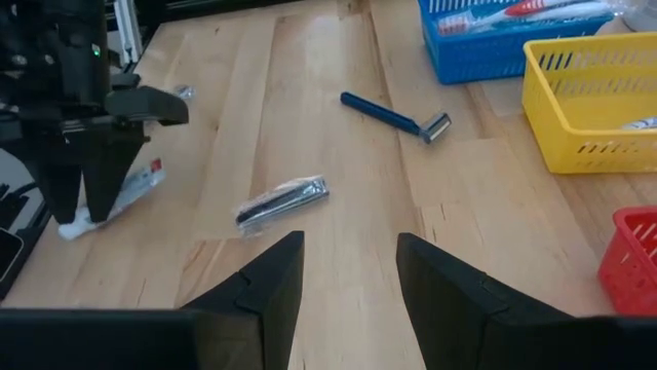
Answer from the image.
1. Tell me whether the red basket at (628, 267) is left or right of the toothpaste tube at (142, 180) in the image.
right
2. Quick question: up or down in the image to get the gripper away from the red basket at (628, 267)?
up
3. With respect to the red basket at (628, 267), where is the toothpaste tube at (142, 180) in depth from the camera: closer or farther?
farther
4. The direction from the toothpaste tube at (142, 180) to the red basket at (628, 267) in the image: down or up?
down
